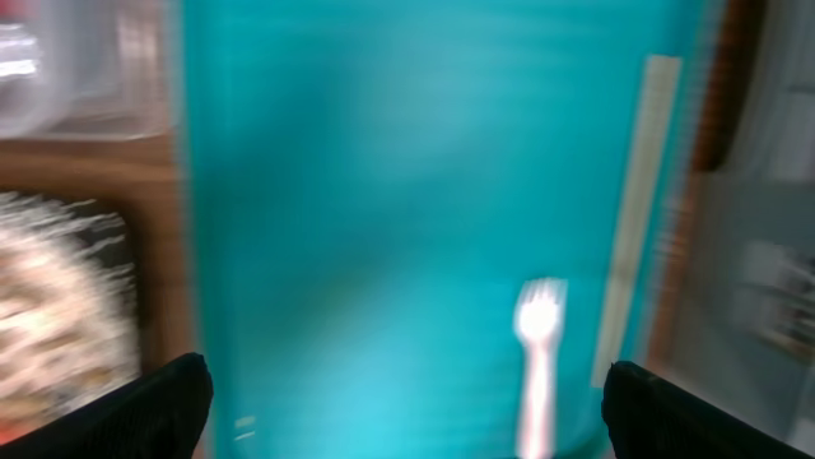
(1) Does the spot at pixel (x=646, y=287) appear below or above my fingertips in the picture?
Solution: In the picture, the spot at pixel (x=646, y=287) is above the fingertips.
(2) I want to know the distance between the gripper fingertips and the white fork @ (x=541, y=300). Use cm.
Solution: The white fork @ (x=541, y=300) is located 21.5 cm from the end effector's fingertips.
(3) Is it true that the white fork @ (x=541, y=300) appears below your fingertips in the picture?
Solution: No.
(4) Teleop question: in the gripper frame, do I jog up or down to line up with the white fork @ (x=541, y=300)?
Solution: In the end effector's frame, the vertical direction toward the white fork @ (x=541, y=300) is down.
